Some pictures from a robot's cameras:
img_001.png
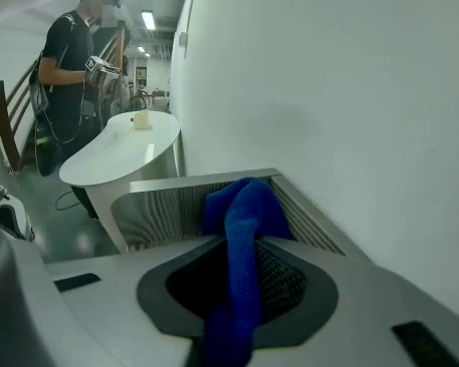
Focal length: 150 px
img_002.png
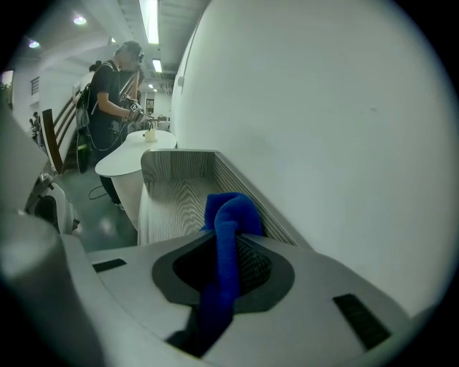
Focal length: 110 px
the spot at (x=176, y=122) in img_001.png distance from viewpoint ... 111.4 centimeters
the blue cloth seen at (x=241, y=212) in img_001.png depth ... 11.0 centimeters
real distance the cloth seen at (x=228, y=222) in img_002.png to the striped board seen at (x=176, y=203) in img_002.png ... 8.6 centimeters
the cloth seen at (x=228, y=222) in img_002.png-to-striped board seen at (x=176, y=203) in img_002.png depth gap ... 4.6 centimeters
